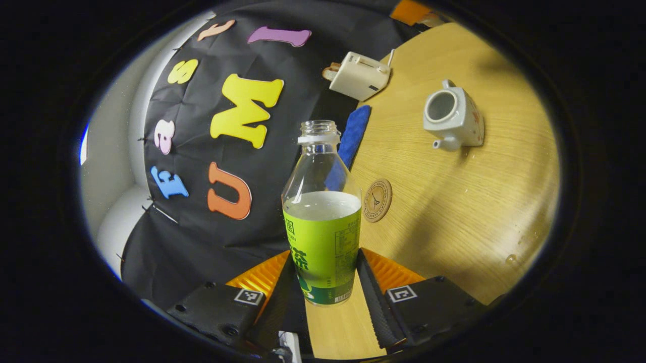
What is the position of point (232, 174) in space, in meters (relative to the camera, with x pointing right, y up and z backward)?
(-0.401, 0.053, -0.640)

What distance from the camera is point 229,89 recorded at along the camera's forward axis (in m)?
0.475

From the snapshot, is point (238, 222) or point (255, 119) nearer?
point (255, 119)

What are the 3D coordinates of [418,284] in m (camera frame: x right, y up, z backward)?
(0.055, -0.065, -0.064)

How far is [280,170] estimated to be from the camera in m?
0.630

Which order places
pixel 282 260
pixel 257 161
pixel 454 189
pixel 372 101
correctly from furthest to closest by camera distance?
pixel 257 161 > pixel 372 101 > pixel 454 189 > pixel 282 260

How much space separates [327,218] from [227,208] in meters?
0.777

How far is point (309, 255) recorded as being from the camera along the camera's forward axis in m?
0.101

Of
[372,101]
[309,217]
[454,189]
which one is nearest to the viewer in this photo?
[309,217]

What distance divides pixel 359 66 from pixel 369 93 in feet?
0.412

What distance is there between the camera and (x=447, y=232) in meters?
0.141

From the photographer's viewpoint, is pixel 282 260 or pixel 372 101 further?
pixel 372 101

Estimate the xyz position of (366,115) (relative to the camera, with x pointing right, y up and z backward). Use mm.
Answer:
(138, 254, -458)

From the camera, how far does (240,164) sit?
0.622m

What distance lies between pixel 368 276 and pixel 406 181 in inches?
8.08

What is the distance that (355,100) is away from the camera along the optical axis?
55.6 cm

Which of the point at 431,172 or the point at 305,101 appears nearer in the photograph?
the point at 431,172

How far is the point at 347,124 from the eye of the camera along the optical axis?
0.573m

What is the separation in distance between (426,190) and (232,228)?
2.786 ft

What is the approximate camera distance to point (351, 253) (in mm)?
110

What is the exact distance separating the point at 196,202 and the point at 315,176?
92.6 centimetres

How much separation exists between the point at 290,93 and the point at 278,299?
0.652 meters

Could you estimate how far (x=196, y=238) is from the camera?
69.0cm
